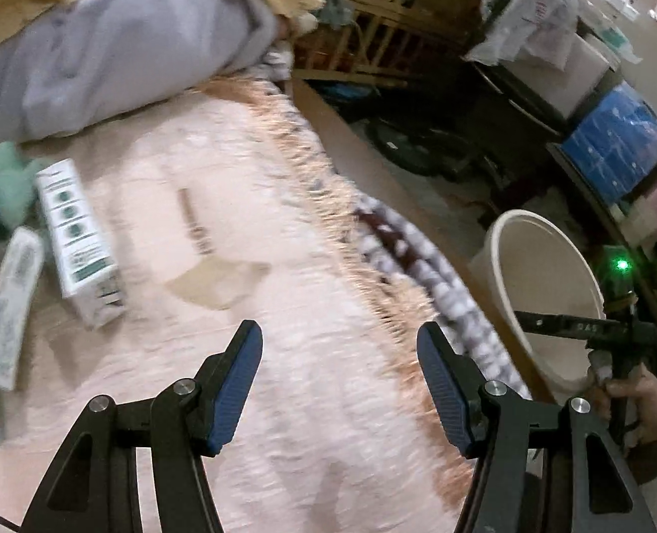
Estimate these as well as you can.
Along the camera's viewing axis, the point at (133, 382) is 0.151 meters out.
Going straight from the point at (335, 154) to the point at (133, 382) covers 0.268 meters.
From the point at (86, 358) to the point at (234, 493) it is 0.125 meters.
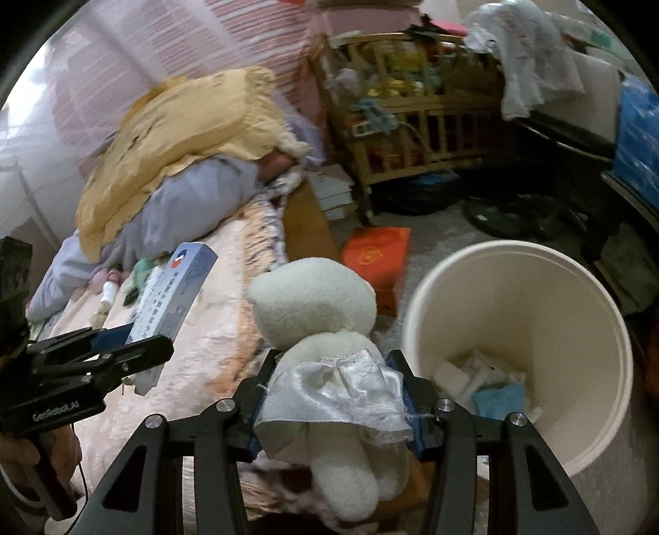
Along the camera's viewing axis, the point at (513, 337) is 0.328 meters out.
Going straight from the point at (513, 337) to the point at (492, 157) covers 1.016 meters.
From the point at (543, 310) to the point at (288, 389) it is 0.360 meters.
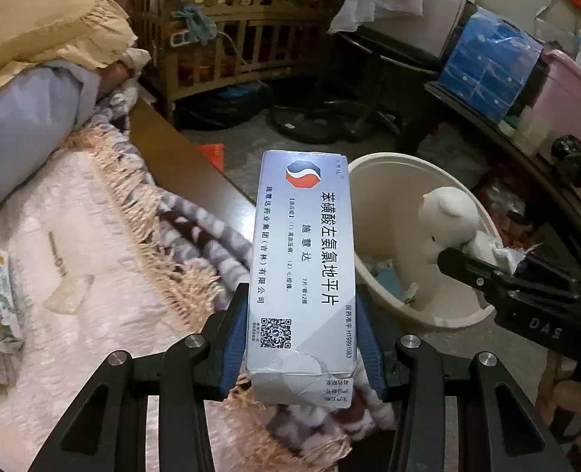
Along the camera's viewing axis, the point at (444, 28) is 0.690 meters out.
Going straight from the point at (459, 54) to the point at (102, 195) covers 1.032 meters.
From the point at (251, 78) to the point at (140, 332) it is 1.095 meters.
